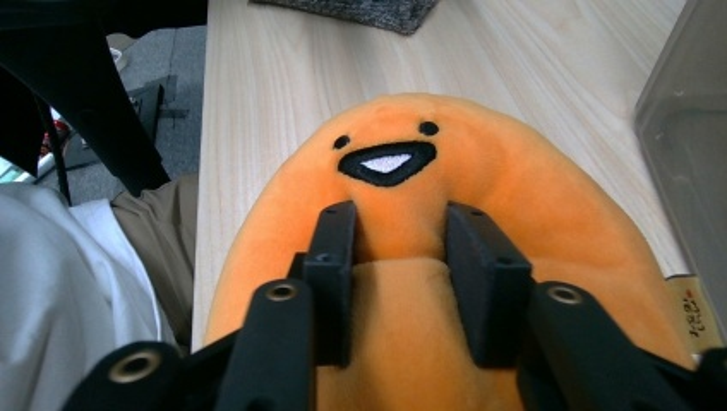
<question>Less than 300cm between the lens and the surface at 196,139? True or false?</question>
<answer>True.</answer>
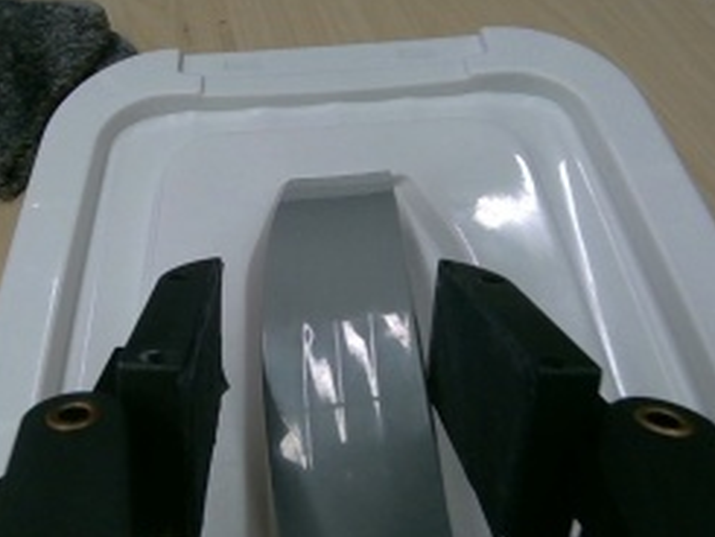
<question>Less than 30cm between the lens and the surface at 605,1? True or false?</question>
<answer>False.</answer>
